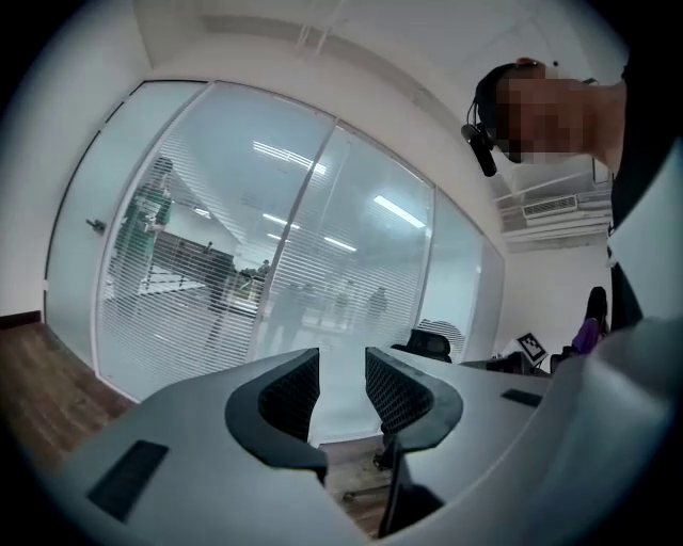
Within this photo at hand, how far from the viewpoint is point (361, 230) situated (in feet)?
2.894

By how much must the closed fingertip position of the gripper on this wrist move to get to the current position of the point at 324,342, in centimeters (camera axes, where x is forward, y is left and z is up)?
(69.2, 9.0, -32.0)

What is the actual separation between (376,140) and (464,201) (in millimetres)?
1088

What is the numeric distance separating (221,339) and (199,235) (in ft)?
1.550

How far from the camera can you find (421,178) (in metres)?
1.079

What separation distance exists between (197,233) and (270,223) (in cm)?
33.0

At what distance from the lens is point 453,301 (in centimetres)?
119.3

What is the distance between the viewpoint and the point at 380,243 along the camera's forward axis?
0.932m

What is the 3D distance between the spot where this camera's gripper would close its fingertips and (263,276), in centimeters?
66.9

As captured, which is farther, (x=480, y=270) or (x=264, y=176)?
(x=480, y=270)

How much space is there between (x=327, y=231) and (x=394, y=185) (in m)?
0.598

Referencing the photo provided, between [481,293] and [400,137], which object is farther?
[481,293]

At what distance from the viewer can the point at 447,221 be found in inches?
46.18

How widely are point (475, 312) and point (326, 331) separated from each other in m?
1.584

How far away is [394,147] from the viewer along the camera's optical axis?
0.969 metres

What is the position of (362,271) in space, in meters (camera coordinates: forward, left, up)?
(0.888, -0.120, 0.002)

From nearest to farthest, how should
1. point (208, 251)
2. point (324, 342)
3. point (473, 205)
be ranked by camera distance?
point (208, 251)
point (324, 342)
point (473, 205)

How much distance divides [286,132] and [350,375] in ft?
4.717

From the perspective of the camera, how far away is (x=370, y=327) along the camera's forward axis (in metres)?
0.909

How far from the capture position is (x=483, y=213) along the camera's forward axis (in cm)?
148.9

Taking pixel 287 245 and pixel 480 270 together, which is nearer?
pixel 287 245

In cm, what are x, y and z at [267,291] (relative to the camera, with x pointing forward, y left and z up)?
(68.5, 32.9, -9.0)

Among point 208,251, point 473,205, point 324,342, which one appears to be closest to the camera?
point 208,251

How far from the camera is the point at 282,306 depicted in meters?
0.714

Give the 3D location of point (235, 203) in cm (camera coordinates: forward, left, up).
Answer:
(62.0, 47.3, 30.9)

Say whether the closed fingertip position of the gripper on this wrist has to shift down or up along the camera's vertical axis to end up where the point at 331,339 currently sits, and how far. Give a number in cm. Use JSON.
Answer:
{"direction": "down", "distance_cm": 30.8}

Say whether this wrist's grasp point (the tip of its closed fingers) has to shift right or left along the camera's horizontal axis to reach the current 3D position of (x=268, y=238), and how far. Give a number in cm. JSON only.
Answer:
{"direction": "left", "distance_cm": 33.3}
